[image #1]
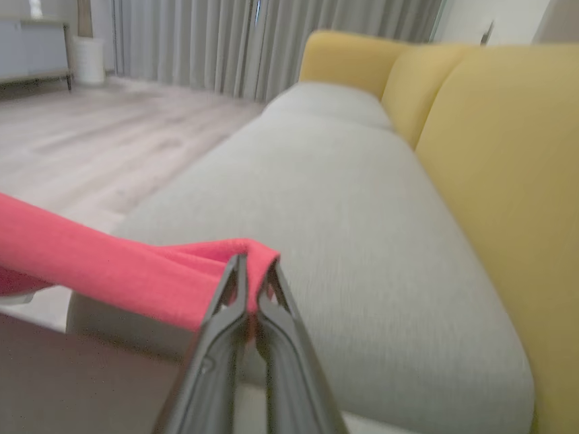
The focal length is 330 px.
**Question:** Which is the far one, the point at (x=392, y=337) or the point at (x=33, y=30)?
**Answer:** The point at (x=33, y=30)

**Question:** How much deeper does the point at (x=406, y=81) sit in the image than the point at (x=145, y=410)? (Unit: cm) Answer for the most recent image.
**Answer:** About 148.7 cm

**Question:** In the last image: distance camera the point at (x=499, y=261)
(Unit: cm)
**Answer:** About 56.3 cm

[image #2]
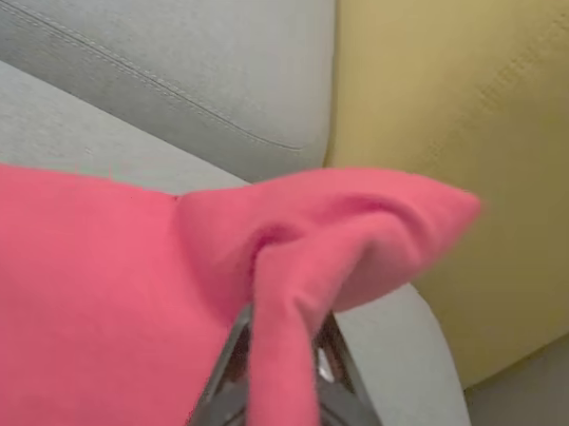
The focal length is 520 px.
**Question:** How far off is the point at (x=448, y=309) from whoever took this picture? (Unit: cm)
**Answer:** About 52.5 cm

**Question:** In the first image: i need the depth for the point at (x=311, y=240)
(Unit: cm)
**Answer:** About 45.9 cm

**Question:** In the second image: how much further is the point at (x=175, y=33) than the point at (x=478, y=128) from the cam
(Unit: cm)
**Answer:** About 8.3 cm

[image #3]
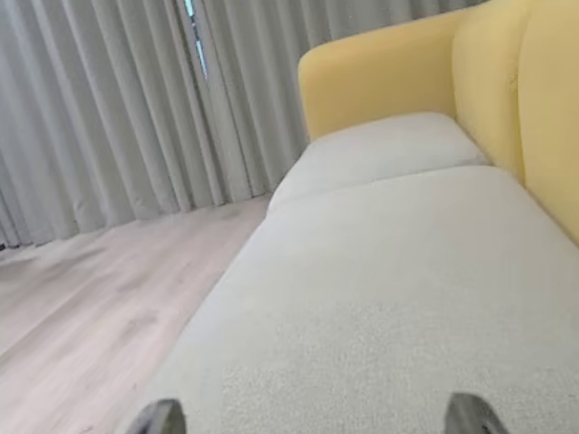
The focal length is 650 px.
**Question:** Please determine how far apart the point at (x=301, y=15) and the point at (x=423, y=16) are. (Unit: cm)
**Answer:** About 59.5 cm

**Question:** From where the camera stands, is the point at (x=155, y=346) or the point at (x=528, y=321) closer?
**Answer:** The point at (x=528, y=321)

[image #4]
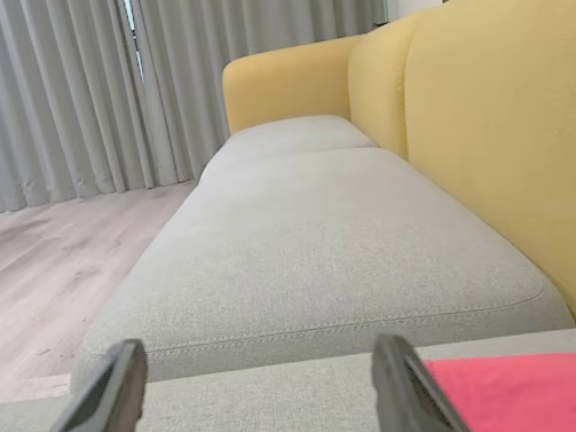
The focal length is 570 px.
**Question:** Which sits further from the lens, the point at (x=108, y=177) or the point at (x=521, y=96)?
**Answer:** The point at (x=108, y=177)

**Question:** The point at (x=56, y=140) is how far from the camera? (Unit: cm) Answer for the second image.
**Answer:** About 31.9 cm

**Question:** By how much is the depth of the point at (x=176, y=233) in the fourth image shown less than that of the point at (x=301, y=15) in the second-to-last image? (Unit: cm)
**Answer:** 254.1 cm

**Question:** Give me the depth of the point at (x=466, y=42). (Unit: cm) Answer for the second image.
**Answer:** About 47.4 cm

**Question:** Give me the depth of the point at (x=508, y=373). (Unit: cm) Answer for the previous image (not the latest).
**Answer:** About 54.4 cm

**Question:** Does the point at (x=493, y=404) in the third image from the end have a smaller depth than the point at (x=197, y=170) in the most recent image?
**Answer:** Yes

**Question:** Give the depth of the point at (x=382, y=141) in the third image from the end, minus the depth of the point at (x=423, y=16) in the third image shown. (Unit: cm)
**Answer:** -290.3 cm

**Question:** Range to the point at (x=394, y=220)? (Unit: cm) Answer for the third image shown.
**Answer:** About 109.3 cm

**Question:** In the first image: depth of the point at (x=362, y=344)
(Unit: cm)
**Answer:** About 35.2 cm

